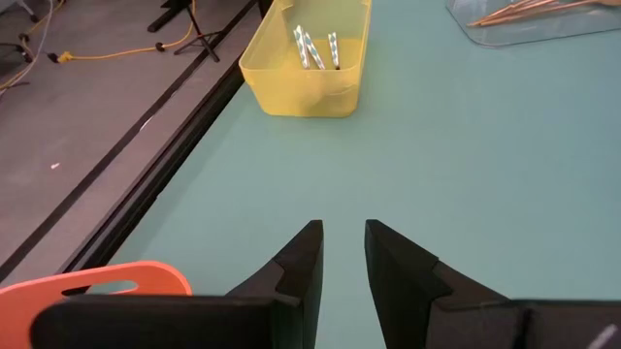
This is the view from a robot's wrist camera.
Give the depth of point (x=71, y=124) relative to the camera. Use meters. Approximately 1.945 meters
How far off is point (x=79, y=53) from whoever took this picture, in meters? Approximately 2.494 meters
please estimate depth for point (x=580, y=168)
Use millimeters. Approximately 272 millimeters
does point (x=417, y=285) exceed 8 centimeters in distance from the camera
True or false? False
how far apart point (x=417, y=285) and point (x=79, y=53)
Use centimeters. Approximately 324.9 centimeters
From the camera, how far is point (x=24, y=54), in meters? Approximately 2.607 meters
